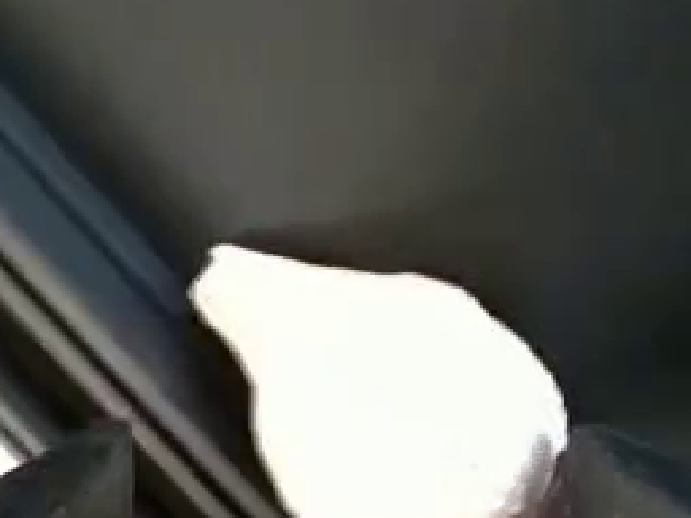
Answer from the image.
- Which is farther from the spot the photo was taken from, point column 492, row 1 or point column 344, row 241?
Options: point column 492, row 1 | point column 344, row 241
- point column 344, row 241
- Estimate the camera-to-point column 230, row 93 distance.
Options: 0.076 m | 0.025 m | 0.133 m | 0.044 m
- 0.133 m
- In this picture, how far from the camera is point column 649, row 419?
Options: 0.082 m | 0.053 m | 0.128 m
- 0.128 m
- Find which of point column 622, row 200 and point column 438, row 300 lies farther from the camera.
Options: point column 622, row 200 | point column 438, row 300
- point column 438, row 300
